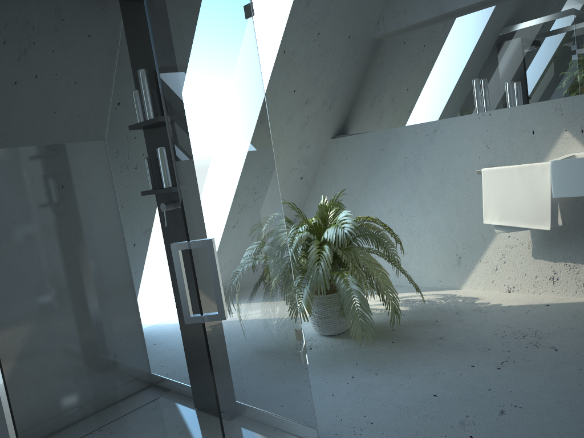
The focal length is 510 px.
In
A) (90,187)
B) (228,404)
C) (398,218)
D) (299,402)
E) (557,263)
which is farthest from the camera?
(398,218)

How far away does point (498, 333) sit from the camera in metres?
2.78

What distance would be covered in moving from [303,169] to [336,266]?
1.40m

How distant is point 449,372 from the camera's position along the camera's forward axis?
7.92ft

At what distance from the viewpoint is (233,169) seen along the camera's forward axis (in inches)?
49.1

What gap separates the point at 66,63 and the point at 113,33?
0.26 meters

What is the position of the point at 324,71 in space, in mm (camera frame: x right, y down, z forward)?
(231, -1060, 3622)

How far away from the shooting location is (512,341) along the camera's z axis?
265cm

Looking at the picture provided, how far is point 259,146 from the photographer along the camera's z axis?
1.60 meters

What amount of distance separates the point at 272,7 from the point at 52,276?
6.65 ft

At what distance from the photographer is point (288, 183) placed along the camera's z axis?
4.15 m

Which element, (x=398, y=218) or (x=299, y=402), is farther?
(x=398, y=218)

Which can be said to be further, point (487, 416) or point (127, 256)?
point (127, 256)

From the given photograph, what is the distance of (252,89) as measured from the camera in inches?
63.4

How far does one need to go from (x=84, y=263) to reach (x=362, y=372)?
1.52 metres

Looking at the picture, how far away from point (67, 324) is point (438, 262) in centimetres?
253

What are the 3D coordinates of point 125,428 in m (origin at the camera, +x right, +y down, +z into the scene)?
(-0.78, 0.99, 2.38)

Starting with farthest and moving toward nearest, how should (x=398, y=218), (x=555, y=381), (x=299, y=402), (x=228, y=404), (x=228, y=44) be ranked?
(x=398, y=218)
(x=555, y=381)
(x=299, y=402)
(x=228, y=44)
(x=228, y=404)

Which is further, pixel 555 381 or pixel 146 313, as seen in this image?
pixel 146 313

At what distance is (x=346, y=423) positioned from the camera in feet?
6.91

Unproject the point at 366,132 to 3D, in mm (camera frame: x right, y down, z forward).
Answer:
(603, -705, 4099)

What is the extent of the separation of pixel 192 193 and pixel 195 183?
3 centimetres

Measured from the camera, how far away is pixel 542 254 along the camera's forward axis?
324cm
